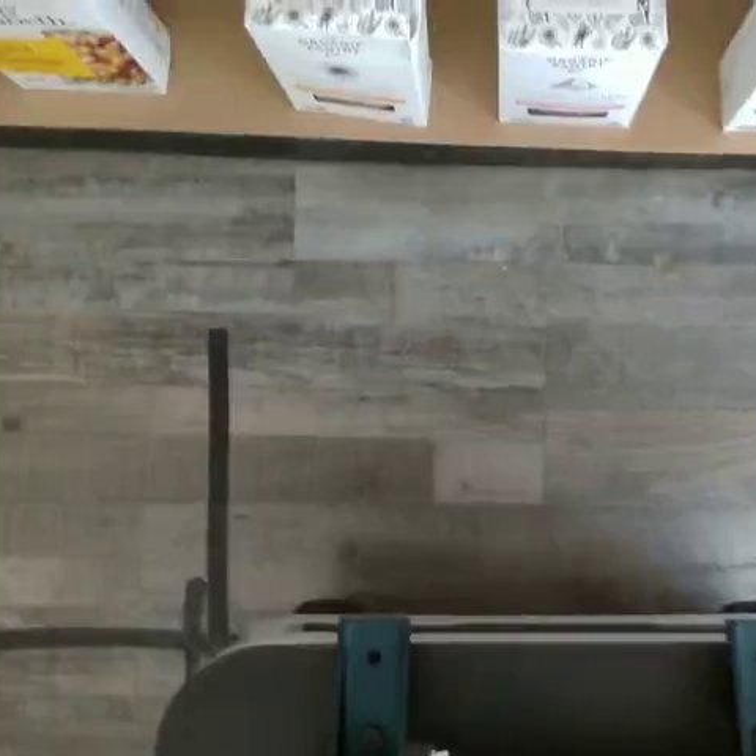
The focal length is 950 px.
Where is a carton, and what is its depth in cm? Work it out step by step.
Location: (578, 59)
Opposite edges: (500, 63), (657, 63)
Apparent size = 657 - 500 = 157 px
Physical size ≈ 11.7 cm
Depth = focal length · physical size / apparent size = 950 · 11.7 / 157 = 70.8 cm
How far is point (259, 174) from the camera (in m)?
0.93
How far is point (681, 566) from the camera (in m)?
0.92
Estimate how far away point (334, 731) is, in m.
0.59
